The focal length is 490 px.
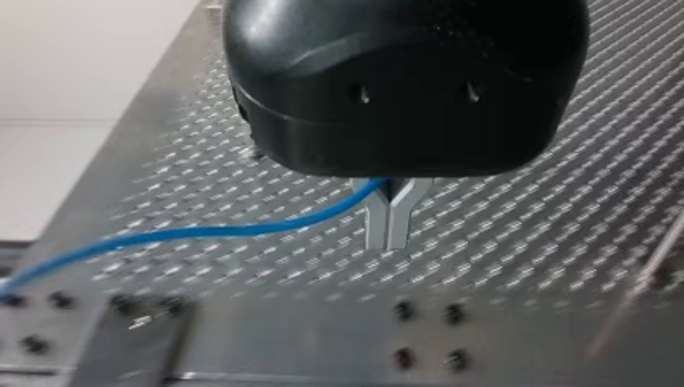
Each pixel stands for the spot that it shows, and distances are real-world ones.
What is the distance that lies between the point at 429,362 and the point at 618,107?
1.080 feet

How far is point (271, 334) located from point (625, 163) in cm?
31.2

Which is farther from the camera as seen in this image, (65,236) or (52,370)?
(65,236)

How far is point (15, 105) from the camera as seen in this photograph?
4.678 ft

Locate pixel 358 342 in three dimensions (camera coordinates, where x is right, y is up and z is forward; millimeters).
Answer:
(7, -80, 283)

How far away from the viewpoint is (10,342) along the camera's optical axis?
283 millimetres

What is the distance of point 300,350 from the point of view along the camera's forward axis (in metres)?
0.280

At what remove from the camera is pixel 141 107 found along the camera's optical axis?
1.527 ft

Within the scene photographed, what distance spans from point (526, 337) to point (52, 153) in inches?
62.40

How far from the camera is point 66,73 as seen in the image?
1.306m

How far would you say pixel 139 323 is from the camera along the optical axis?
28.9 cm

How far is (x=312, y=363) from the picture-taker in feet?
0.897

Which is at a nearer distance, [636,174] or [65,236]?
[65,236]

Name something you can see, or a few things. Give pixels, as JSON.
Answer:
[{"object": "blue cable", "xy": [242, 231]}]

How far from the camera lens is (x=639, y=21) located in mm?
593

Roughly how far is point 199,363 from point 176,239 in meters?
0.100

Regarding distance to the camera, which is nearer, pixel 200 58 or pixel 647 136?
pixel 647 136

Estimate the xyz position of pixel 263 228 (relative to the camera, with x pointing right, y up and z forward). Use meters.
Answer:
(-0.057, -0.016, 0.340)
